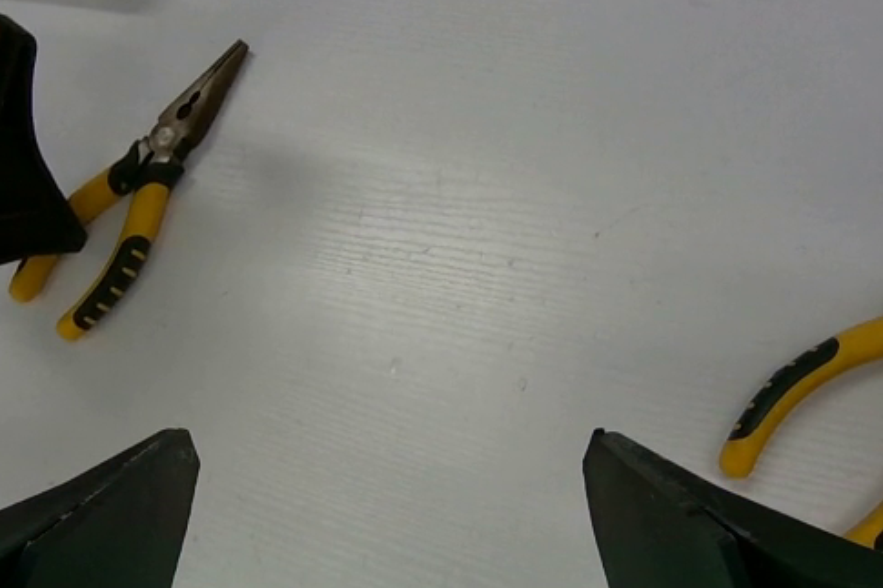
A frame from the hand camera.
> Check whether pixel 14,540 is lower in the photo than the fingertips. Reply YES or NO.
YES
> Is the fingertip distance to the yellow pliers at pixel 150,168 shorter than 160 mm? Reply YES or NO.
NO
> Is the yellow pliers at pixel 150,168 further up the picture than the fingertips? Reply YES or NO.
YES
